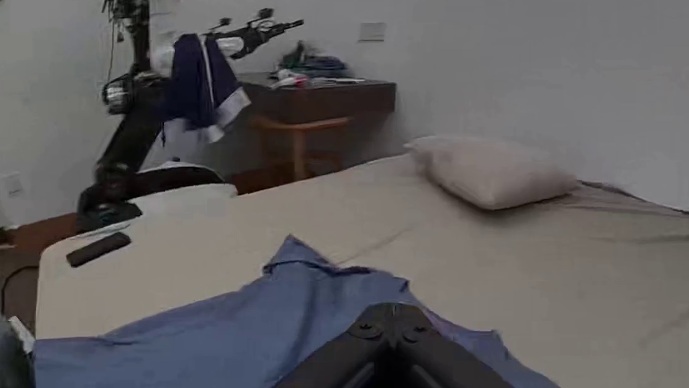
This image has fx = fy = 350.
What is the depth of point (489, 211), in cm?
91.8
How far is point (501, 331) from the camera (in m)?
0.49
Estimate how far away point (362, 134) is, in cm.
192.6
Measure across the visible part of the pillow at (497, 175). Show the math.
Physical size ≈ 49.4 cm
Edges: (417, 163), (574, 188)
Apparent size = √((574 - 417)² + (188 - 163)²) = 159 px
